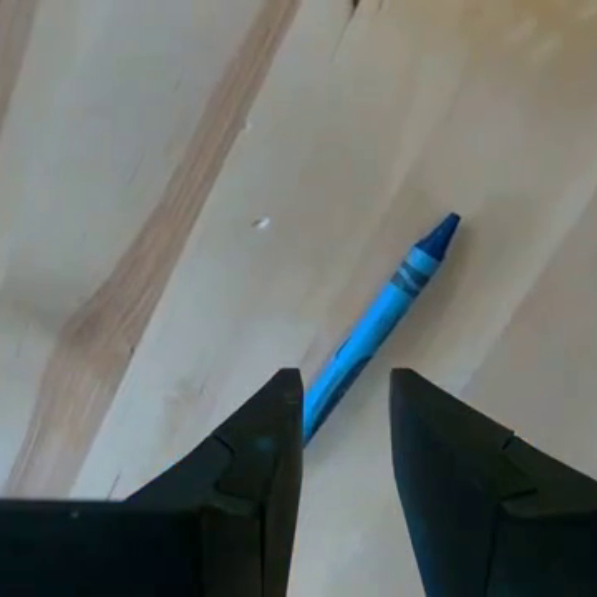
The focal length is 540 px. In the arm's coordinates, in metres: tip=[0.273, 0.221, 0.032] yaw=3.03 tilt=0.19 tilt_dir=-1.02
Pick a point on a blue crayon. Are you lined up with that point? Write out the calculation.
Blue crayon: at (385, 319)
Spot straight below the gripper: (356, 343)
Gap right in the picture ≈ 0.007 m
Gap up in the picture ≈ 0.008 m
Picture right, in the arm's axes = (cos(yaw), sin(yaw)) = (cos(3.03), sin(3.03)) = (-0.994, 0.111)
Picture up, in the arm's axes = (-sin(yaw), cos(yaw)) = (-0.111, -0.994)
Move = gap right × picture right + gap up × picture up = 0.007 × (-0.994, 0.111) + 0.008 × (-0.111, -0.994) = (-0.008, -0.007) m
New position = tip + move = (0.273, 0.221) + (-0.008, -0.007) = (0.265, 0.214) m
Length of the move = √((-0.008)² + (-0.007)²) = 0.011 m
Lined up (within 0.02 m)? 0.011 < 0.02, so yes
